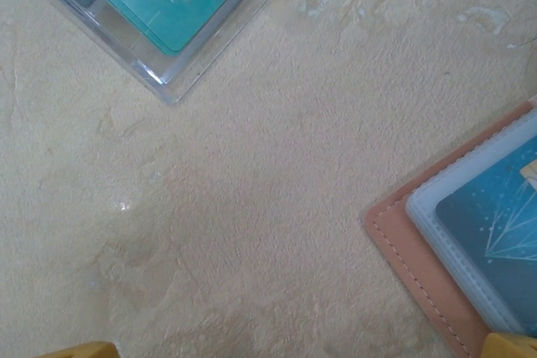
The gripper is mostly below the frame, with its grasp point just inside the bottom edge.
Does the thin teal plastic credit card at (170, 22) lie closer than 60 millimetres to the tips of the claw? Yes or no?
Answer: no
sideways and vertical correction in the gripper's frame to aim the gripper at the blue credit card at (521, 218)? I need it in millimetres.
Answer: Move the gripper 58 millimetres right and 32 millimetres up.
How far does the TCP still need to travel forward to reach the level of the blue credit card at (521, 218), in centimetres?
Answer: About 1.4 centimetres.
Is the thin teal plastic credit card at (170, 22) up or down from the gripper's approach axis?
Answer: It's up in the gripper's frame.
